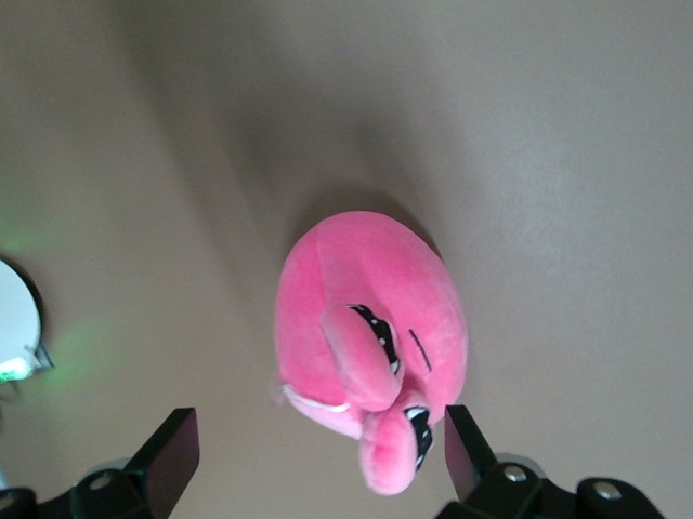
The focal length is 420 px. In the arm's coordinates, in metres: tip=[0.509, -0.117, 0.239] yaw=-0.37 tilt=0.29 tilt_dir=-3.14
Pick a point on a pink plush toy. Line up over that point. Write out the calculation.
Pink plush toy: pixel (371, 329)
Where the gripper would land: (354, 355)
Error right in the picture ≈ 0.005 m
Error up in the picture ≈ 0.006 m
Picture right, in the arm's axes = (cos(yaw), sin(yaw)) = (cos(-0.37), sin(-0.37)) = (0.932, -0.362)
Picture up, in the arm's axes = (-sin(yaw), cos(yaw)) = (0.362, 0.932)
Move = error right · picture right + error up · picture up = 0.005 · (0.932, -0.362) + 0.006 · (0.362, 0.932) = (0.007, 0.004) m
Target = tip + move = (0.509, -0.117) + (0.007, 0.004) = (0.516, -0.113) m
Distance to move = √(0.007² + 0.004²) = 0.008 m
Lined up to begin with (within 0.02 m)? 0.008 < 0.02, so yes
